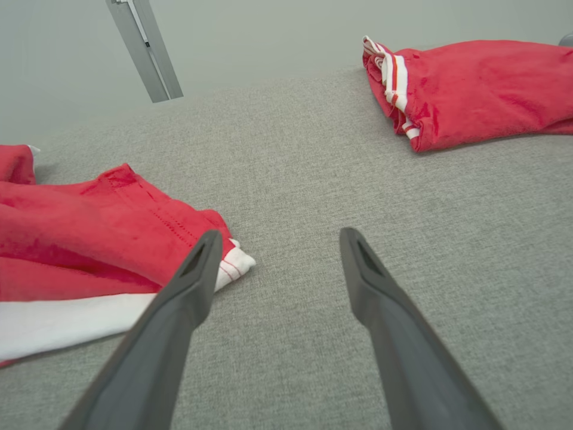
farther from lens, point (558, 88) or point (136, 244)	point (558, 88)
farthest of point (14, 315) and point (403, 22)	point (403, 22)
further back: point (328, 37) or point (289, 129)	point (328, 37)
real distance point (14, 315) to point (136, 244) (cm)	8.4
